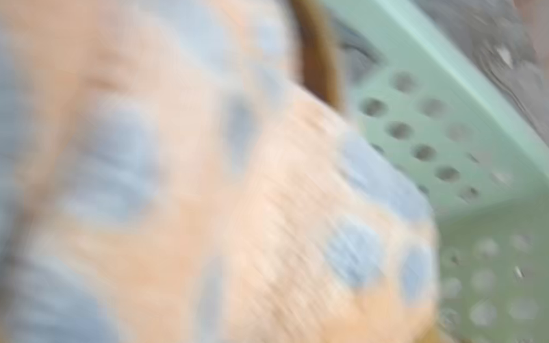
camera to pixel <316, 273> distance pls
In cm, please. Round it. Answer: Roughly 8 cm
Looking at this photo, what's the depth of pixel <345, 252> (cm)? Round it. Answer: Roughly 9 cm
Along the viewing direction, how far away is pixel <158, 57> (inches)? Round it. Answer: Roughly 3 in
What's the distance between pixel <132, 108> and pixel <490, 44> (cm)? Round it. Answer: Roughly 40 cm
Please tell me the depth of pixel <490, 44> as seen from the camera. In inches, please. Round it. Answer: Roughly 16 in
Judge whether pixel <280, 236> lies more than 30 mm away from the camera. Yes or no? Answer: Yes
